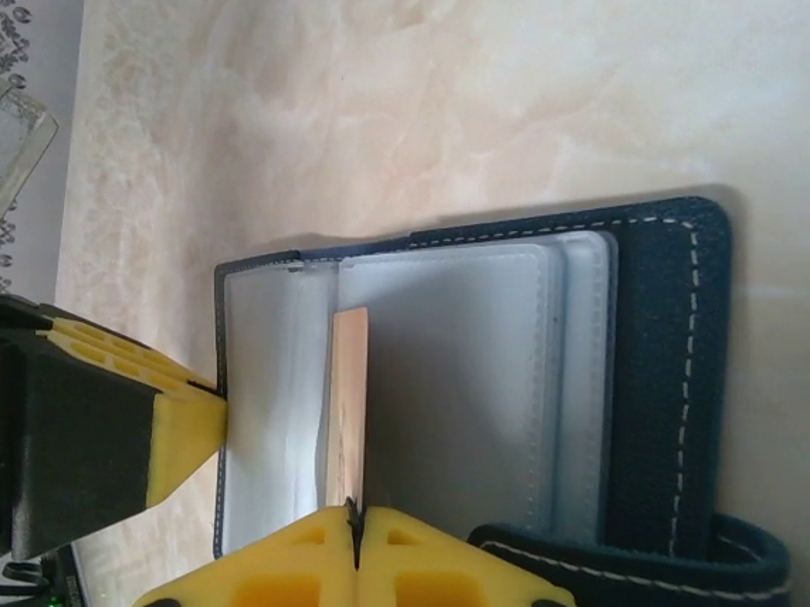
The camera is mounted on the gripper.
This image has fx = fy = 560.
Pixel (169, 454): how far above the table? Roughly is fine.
3 cm
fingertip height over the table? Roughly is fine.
2 cm
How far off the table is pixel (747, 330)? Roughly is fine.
0 cm
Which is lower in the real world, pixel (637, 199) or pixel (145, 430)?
pixel (637, 199)
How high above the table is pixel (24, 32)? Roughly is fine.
4 cm
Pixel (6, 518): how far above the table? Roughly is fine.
7 cm
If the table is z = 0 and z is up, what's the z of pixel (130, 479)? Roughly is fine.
4 cm
